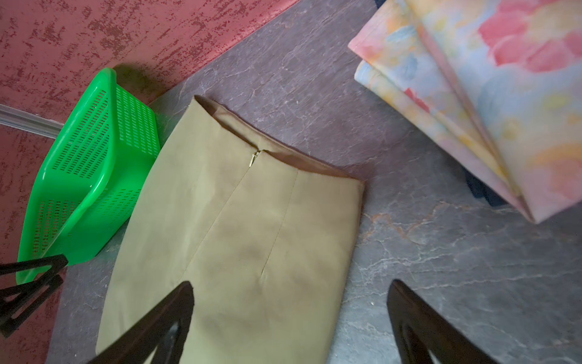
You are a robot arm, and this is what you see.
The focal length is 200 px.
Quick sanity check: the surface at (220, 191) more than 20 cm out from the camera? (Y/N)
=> Y
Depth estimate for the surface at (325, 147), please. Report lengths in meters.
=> 0.224 m
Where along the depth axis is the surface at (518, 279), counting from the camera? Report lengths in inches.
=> 5.2 in
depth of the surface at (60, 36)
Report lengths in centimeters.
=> 35.1 cm
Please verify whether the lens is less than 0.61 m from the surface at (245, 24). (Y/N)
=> Y
